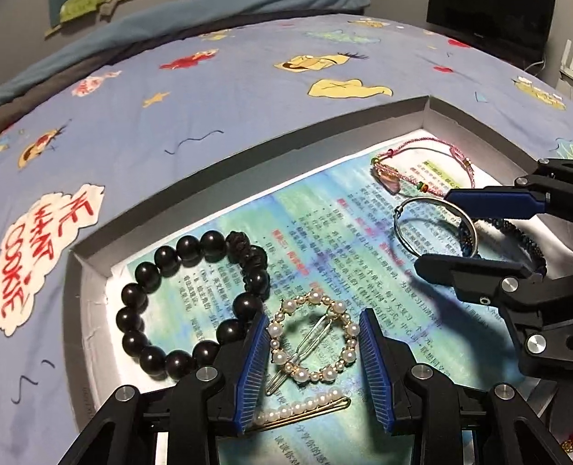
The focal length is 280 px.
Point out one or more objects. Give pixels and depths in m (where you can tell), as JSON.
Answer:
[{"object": "blue cartoon-print bedspread", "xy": [223, 83], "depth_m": 0.346}, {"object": "grey tray", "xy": [85, 309], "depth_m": 0.125}, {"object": "printed sheet", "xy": [316, 231], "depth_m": 0.161}, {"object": "black bead bracelet", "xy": [168, 259]}, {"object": "straight pearl hair pin", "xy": [302, 409], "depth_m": 0.100}, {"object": "round pearl hair clip", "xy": [343, 351], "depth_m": 0.114}]

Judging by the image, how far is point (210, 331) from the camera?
0.419ft

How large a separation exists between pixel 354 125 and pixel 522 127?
0.252 metres

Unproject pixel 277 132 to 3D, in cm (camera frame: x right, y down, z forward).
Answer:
(-0.9, -8.7, 23.6)

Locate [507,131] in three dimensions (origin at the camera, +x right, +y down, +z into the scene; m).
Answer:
(0.247, -0.122, 0.235)

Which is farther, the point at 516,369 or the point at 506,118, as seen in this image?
the point at 506,118

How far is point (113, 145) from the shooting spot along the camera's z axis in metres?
0.270

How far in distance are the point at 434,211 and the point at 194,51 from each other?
0.651m

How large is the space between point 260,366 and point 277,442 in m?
0.036

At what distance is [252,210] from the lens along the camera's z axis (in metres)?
0.176

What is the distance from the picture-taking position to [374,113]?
0.191m

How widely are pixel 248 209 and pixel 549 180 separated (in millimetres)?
180

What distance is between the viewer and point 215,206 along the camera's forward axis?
17.3 cm

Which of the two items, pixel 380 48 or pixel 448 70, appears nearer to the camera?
pixel 448 70

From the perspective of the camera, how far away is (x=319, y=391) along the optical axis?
105 mm

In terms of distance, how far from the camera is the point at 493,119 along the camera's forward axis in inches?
9.96

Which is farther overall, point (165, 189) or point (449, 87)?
point (449, 87)

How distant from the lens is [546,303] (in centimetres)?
6.6
